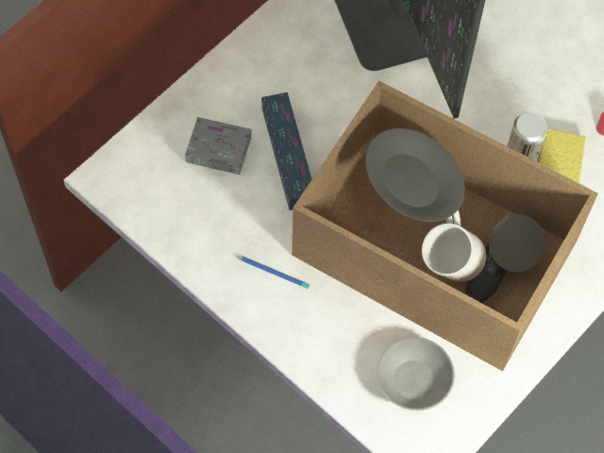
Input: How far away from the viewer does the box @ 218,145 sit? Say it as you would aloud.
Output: two hundred thirty-four centimetres
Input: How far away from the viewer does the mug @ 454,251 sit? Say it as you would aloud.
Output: two hundred twenty-three centimetres
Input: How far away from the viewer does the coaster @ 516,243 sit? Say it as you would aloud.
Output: two hundred twenty-two centimetres
